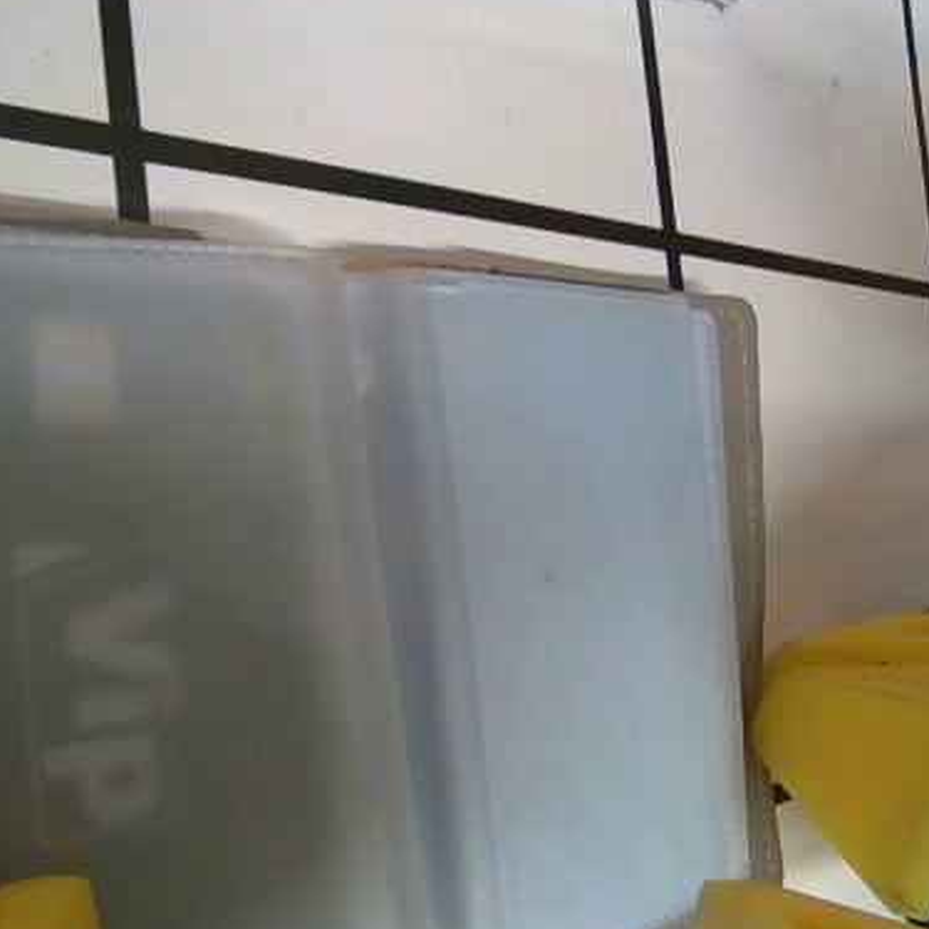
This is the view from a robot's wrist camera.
If the credit card near (65, 637) were knocked straight sideways toward the closer of the photo's left and right edges, which edge would it head for, right or left? Answer: Left
Which half of a non-mirrored copy of this photo contains the credit card near (65, 637), left or right? Answer: Left
